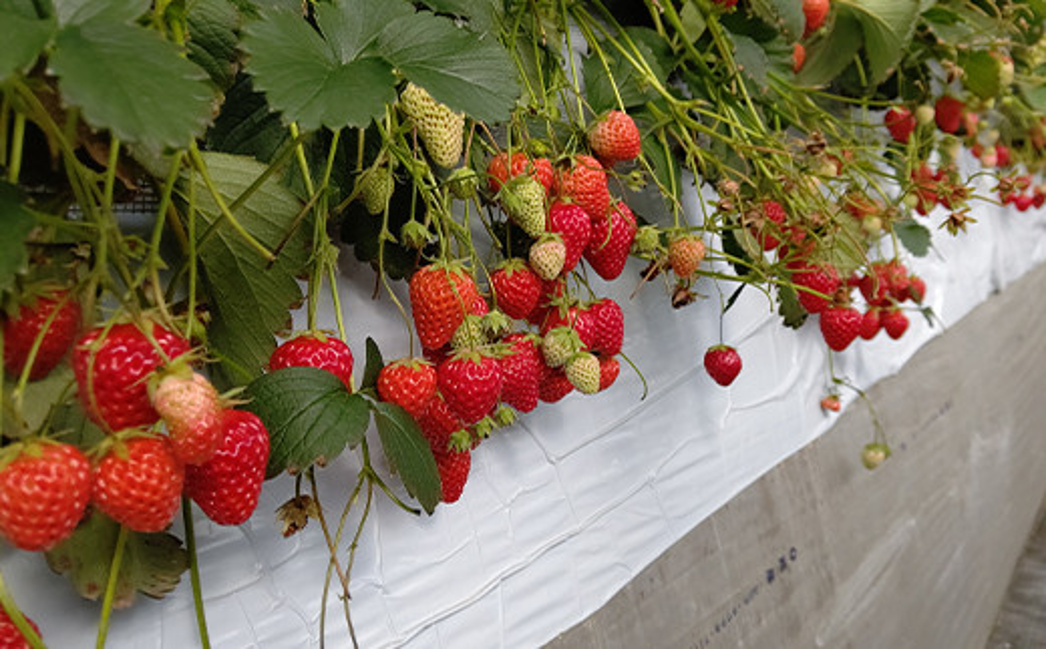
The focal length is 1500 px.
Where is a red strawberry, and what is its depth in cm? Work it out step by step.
Location: (121, 372)
Edge pixels: (93, 420), (151, 322)
Apparent size = √((151 - 93)² + (420 - 322)²) = 114 px
Actual size ≈ 3.6 cm
Depth = focal length × actual size / apparent size = 1500 × 3.6 / 114 = 47.4 cm
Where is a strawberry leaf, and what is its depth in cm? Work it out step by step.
Location: (244, 268)
Edge pixels: (244, 157), (250, 378)
Apparent size = √((250 - 244)² + (378 - 157)²) = 221 px
Actual size ≈ 8.6 cm
Depth = focal length × actual size / apparent size = 1500 × 8.6 / 221 = 58.4 cm
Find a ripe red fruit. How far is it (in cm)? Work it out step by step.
Location: (232, 471)
Edge pixels: (214, 521), (252, 412)
Apparent size = √((252 - 214)² + (521 - 412)²) = 115 px
Actual size ≈ 3.9 cm
Depth = focal length × actual size / apparent size = 1500 × 3.9 / 115 = 50.9 cm
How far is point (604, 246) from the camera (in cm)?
71.5
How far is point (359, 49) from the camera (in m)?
0.552
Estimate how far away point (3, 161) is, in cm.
48.2
